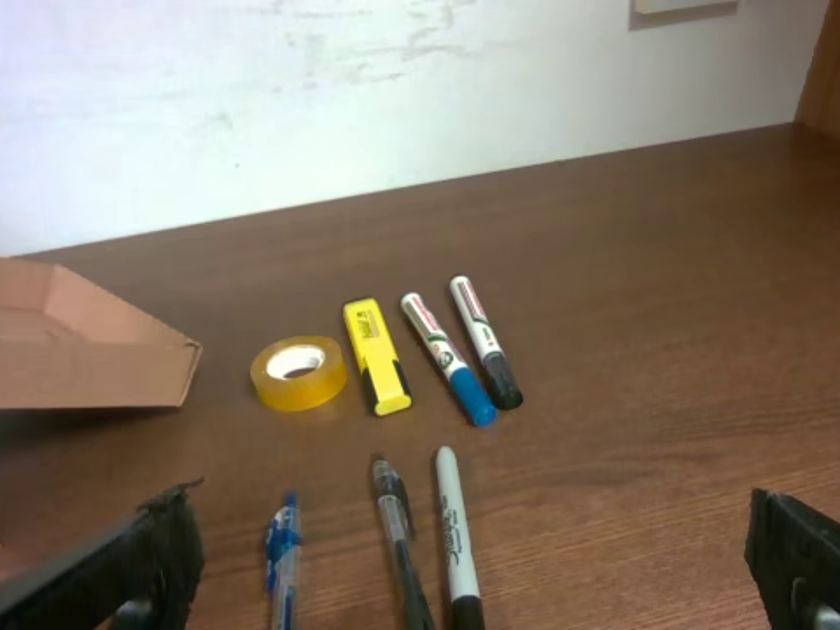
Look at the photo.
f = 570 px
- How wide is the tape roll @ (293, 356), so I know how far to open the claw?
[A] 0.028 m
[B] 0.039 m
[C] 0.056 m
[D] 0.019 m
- C
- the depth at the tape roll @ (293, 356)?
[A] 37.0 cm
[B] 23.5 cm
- A
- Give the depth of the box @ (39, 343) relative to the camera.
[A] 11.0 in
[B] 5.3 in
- A
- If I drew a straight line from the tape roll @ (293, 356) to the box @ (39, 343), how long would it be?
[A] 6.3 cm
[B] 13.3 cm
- B
